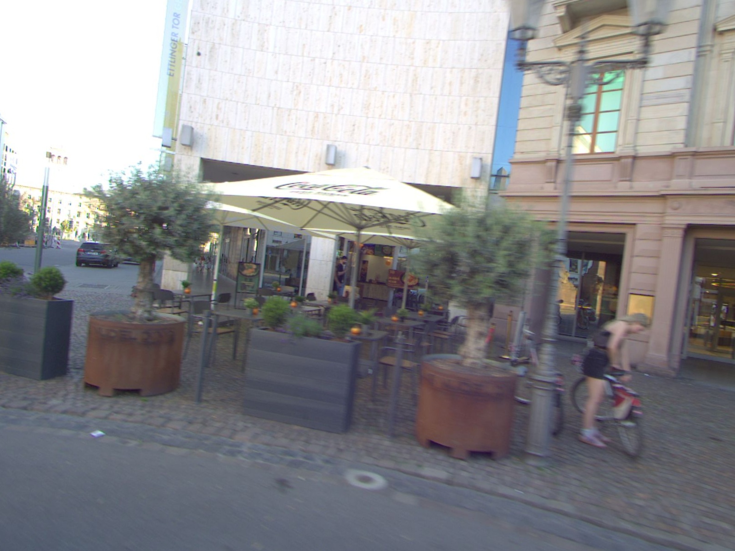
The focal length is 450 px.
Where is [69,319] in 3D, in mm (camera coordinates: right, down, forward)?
(-3364, 479, 5283)

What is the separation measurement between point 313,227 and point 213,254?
394cm

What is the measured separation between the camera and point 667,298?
9843 millimetres

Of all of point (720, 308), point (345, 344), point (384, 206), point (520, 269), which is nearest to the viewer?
point (520, 269)

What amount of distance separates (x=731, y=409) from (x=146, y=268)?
360 inches

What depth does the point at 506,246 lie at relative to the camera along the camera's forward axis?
3.77m

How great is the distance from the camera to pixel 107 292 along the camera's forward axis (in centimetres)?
1401

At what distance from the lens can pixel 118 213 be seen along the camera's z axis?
4792 mm

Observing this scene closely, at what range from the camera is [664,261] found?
391 inches

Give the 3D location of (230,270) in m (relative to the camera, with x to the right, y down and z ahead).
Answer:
(-7.78, -0.27, 26.31)

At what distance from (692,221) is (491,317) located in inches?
320

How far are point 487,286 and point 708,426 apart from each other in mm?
4701

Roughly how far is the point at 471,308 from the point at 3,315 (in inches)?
201

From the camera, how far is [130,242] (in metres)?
4.85

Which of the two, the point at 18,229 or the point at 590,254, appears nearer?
the point at 18,229

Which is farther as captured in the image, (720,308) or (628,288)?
(720,308)

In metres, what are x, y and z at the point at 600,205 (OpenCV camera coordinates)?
(5.76, -1.67, 10.97)

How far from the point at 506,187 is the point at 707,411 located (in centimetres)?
590

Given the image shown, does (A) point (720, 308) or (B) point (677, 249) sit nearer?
(B) point (677, 249)

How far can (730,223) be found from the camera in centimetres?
924

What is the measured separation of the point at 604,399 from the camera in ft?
15.8

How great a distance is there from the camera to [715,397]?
8.24 m

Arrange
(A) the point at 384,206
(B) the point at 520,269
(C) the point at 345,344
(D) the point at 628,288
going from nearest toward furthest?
(B) the point at 520,269
(C) the point at 345,344
(A) the point at 384,206
(D) the point at 628,288
